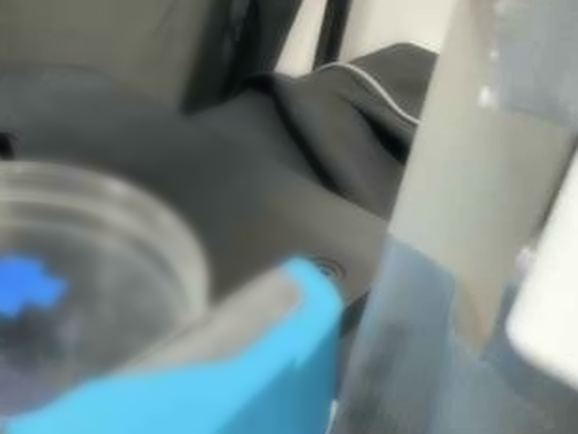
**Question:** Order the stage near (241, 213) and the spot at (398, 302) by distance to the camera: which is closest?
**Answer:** spot at (398, 302)

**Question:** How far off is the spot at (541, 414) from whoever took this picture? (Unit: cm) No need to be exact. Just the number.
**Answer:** 11

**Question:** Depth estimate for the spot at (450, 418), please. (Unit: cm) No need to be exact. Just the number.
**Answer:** 13

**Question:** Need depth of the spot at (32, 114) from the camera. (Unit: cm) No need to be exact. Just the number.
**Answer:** 30

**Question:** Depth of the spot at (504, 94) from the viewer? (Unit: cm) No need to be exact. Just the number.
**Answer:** 9

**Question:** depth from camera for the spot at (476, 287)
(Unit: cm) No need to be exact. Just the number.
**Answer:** 12

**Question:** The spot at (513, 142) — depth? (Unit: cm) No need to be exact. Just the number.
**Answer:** 11

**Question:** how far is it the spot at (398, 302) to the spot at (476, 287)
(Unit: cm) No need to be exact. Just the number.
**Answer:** 2

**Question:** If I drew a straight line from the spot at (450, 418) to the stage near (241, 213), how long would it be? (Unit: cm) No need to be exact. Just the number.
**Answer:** 15

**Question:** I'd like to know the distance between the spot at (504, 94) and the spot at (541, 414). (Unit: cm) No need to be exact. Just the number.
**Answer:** 5

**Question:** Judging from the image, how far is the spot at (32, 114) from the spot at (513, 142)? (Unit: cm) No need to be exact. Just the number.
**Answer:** 22

